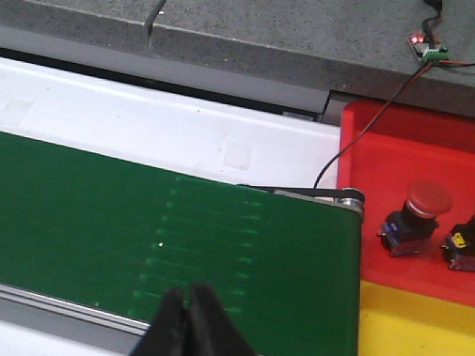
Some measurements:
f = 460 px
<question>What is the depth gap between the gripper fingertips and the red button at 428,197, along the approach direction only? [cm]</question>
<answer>27.5 cm</answer>
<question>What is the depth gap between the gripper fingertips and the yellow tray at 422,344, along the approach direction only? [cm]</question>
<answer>22.2 cm</answer>
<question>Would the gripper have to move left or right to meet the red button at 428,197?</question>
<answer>right</answer>
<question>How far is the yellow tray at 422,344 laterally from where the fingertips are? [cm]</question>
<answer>right by 19.9 cm</answer>
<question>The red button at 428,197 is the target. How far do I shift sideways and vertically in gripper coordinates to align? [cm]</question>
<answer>right by 21.0 cm and down by 7.0 cm</answer>
